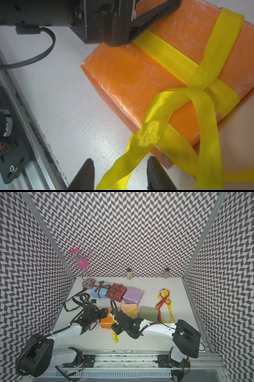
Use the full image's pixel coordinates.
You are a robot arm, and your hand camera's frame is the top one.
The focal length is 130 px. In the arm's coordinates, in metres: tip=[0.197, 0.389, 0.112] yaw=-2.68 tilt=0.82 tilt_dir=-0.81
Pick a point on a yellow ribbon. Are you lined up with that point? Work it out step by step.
Yellow ribbon: at (179, 64)
Going straight down, the gripper lands at: (136, 149)
Error right in the image ≈ 0.054 m
Error up in the image ≈ 0.076 m
Image right, in the arm's axes = (cos(yaw), sin(yaw)) = (cos(-2.68), sin(-2.68)) = (-0.895, -0.445)
Image up, in the arm's axes = (-sin(yaw), cos(yaw)) = (0.445, -0.895)
Move = error right × image right + error up × image up = 0.054 × (-0.895, -0.445) + 0.076 × (0.445, -0.895) = (-0.015, -0.092) m
New position = tip + move = (0.197, 0.389) + (-0.015, -0.092) = (0.182, 0.297) m
Distance to move = √((-0.015)² + (-0.092)²) = 0.093 m
Lined up (within 0.02 m)? 0.093 ≥ 0.02, so no
